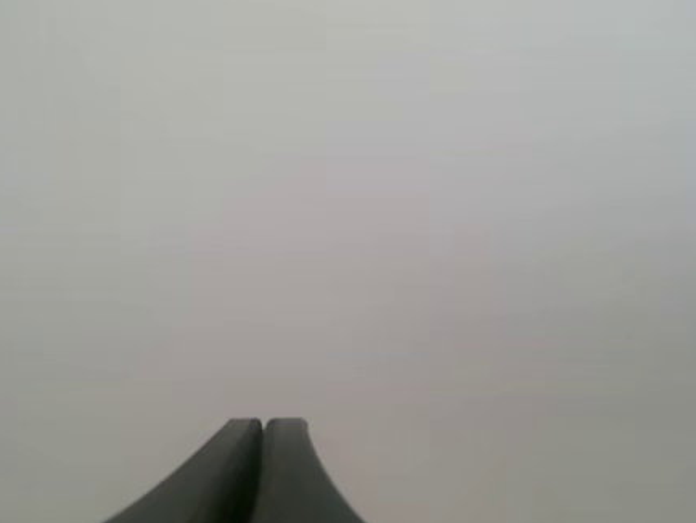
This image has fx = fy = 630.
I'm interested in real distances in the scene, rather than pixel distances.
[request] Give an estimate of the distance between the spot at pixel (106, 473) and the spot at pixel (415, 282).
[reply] 26 centimetres
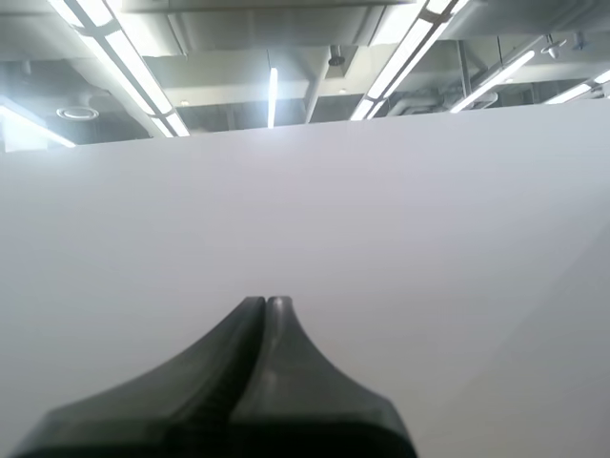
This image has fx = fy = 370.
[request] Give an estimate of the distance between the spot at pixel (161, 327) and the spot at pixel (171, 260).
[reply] 10 centimetres
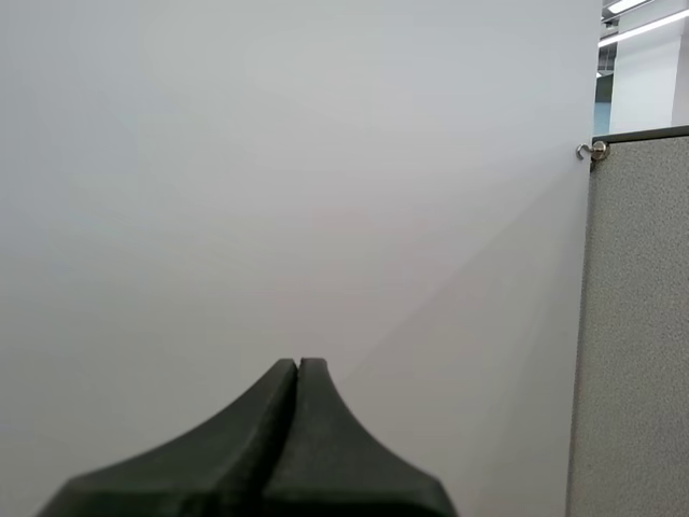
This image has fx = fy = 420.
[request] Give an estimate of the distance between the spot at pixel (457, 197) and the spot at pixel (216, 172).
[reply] 23 centimetres
